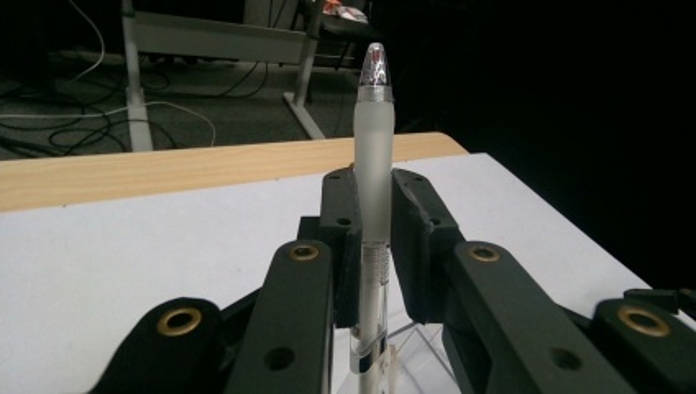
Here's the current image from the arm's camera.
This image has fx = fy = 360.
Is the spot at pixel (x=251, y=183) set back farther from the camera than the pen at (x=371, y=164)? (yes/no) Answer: yes
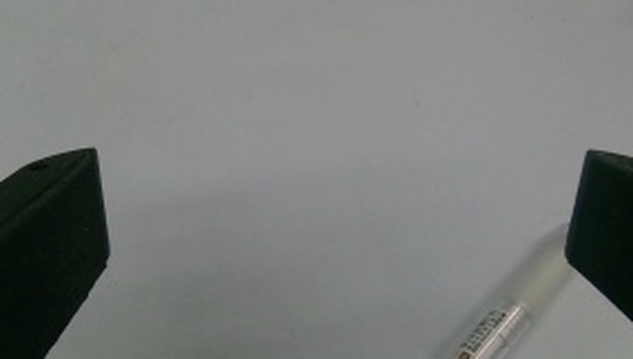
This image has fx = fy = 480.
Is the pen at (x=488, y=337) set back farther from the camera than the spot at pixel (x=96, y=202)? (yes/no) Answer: yes
